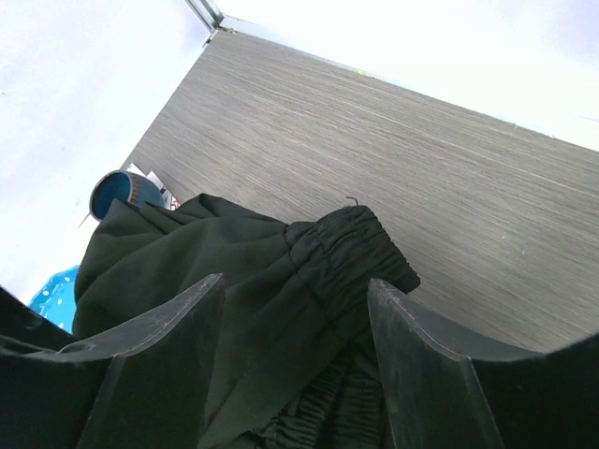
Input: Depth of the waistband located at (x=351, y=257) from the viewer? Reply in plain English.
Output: About 166 millimeters from the camera.
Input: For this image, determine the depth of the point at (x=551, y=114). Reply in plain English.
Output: Its depth is about 330 millimeters.
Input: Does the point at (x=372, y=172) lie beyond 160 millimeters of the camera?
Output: yes
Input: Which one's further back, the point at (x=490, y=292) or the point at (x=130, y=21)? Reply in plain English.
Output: I'd go with the point at (x=130, y=21).
